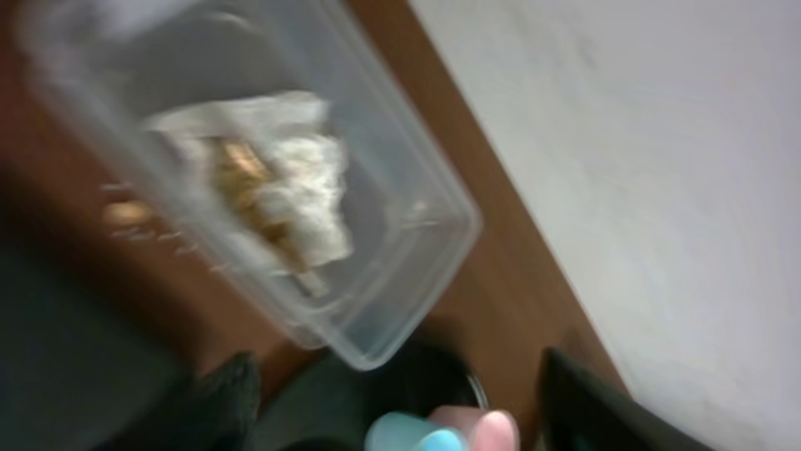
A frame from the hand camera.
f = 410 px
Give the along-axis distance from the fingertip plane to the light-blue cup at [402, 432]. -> 205 mm.
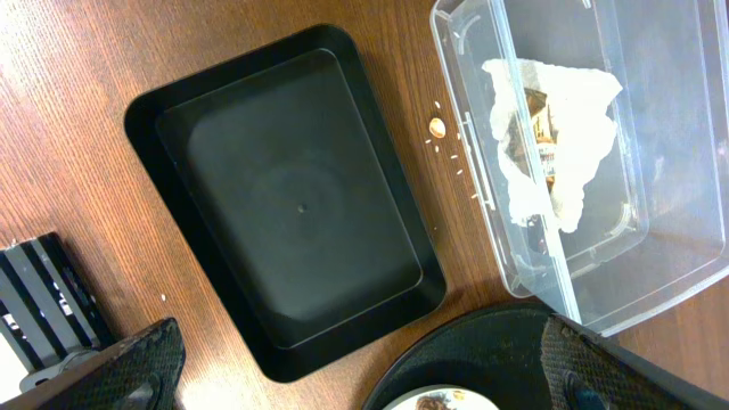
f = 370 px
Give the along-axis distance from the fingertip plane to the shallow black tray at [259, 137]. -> 251 mm.
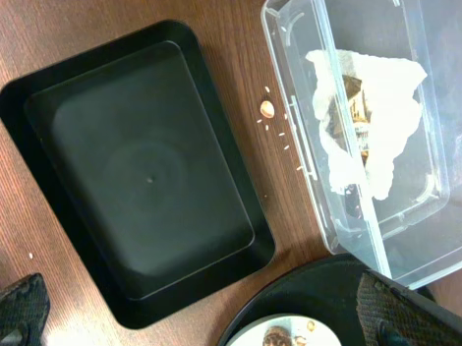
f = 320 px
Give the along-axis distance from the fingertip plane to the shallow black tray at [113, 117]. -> 252 mm.
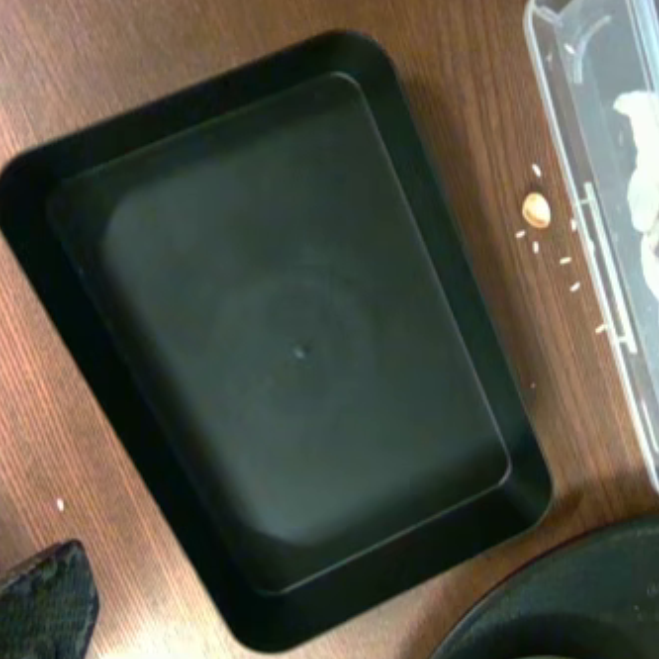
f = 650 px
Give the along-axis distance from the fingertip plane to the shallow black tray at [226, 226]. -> 251 mm.
